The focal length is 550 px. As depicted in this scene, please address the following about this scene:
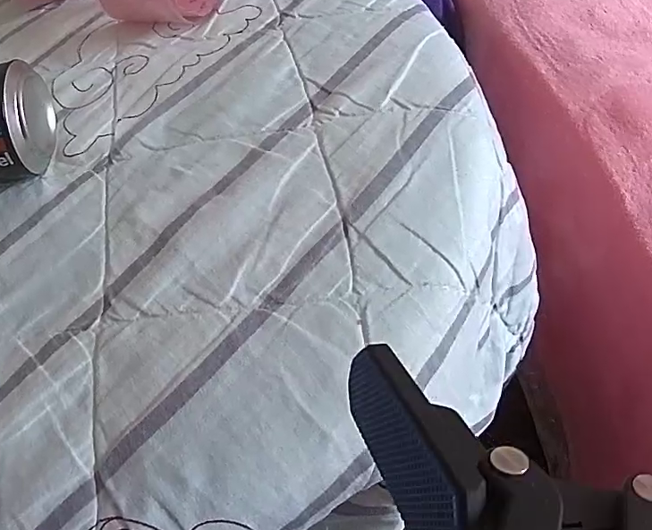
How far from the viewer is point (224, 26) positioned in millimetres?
330

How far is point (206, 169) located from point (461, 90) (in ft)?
0.491

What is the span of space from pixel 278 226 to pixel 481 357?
0.118 m

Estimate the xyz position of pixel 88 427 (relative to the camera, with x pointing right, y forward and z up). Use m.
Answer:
(-0.088, 0.193, -0.065)

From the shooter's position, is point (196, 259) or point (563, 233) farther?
point (563, 233)

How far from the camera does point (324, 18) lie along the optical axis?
327mm

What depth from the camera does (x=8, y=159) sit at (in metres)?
0.239

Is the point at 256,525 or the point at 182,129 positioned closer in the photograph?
the point at 256,525

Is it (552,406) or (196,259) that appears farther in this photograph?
(552,406)

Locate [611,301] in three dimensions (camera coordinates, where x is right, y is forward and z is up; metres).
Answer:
(0.273, 0.471, -0.039)

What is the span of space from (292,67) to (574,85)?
367mm

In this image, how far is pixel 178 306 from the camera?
22.1 cm

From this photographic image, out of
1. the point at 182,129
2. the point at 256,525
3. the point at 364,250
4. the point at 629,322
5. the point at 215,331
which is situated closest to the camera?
the point at 256,525

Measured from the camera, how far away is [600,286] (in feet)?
1.596

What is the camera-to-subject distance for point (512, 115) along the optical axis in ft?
1.946

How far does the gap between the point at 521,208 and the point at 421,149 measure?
0.090 metres

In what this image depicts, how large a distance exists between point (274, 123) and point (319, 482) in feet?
0.574

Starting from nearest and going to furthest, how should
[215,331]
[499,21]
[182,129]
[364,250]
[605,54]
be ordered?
[215,331], [364,250], [182,129], [605,54], [499,21]

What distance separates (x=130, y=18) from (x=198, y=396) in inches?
10.38

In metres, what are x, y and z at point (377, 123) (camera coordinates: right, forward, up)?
(0.028, 0.273, 0.069)

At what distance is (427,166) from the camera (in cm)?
25.9

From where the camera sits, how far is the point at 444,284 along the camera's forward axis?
232 mm

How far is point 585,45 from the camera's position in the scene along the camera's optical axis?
545 mm
